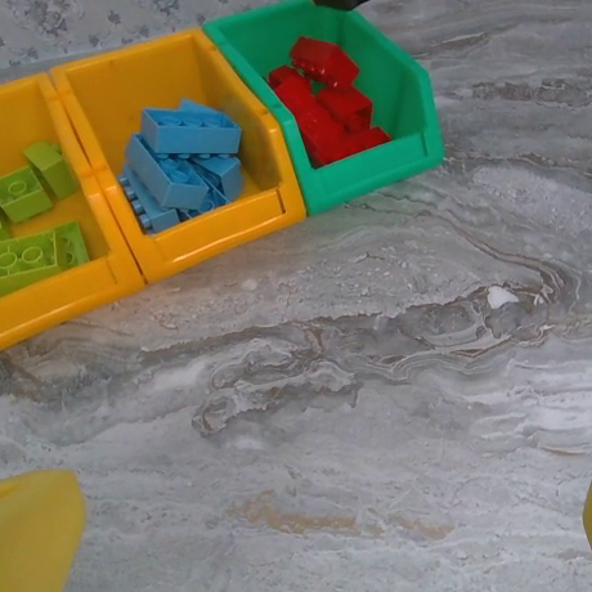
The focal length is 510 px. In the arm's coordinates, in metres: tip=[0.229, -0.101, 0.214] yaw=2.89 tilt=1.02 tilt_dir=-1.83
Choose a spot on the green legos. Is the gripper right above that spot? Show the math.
Green legos: at (4, 258)
Spot straight below the gripper: (330, 585)
Offset right in the picture ≈ -0.215 m
Offset up in the picture ≈ 0.184 m
Picture right, in the arm's axes = (cos(yaw), sin(yaw)) = (cos(2.89), sin(2.89)) = (-0.969, 0.249)
Picture up, in the arm's axes = (-sin(yaw), cos(yaw)) = (-0.249, -0.969)
Move = offset right × picture right + offset up × picture up = -0.215 × (-0.969, 0.249) + 0.184 × (-0.249, -0.969) = (0.163, -0.232) m
New position = tip + move = (0.229, -0.101) + (0.163, -0.232) = (0.392, -0.333) m
Distance to move = √(0.163² + (-0.232)²) = 0.284 m
Lined up (within 0.02 m)? 0.284 ≥ 0.02, so no
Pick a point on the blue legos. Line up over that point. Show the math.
Blue legos: at (179, 161)
Spot straight below the gripper: (330, 585)
Offset right in the picture ≈ -0.110 m
Offset up in the picture ≈ 0.267 m
Picture right, in the arm's axes = (cos(yaw), sin(yaw)) = (cos(2.89), sin(2.89)) = (-0.969, 0.249)
Picture up, in the arm's axes = (-sin(yaw), cos(yaw)) = (-0.249, -0.969)
Move = offset right × picture right + offset up × picture up = -0.110 × (-0.969, 0.249) + 0.267 × (-0.249, -0.969) = (0.040, -0.286) m
New position = tip + move = (0.229, -0.101) + (0.040, -0.286) = (0.269, -0.387) m
Distance to move = √(0.040² + (-0.286)²) = 0.289 m
Lined up already (within 0.02 m)? 0.289 ≥ 0.02, so no
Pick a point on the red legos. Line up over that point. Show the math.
Red legos: at (326, 98)
Spot straight below the gripper: (330, 585)
Offset right in the picture ≈ -0.004 m
Offset up in the picture ≈ 0.356 m
Picture right, in the arm's axes = (cos(yaw), sin(yaw)) = (cos(2.89), sin(2.89)) = (-0.969, 0.249)
Picture up, in the arm's axes = (-sin(yaw), cos(yaw)) = (-0.249, -0.969)
Move = offset right × picture right + offset up × picture up = -0.004 × (-0.969, 0.249) + 0.356 × (-0.249, -0.969) = (-0.085, -0.346) m
New position = tip + move = (0.229, -0.101) + (-0.085, -0.346) = (0.144, -0.447) m
Distance to move = √((-0.085)² + (-0.346)²) = 0.356 m
Lined up already (within 0.02 m)? 0.356 ≥ 0.02, so no
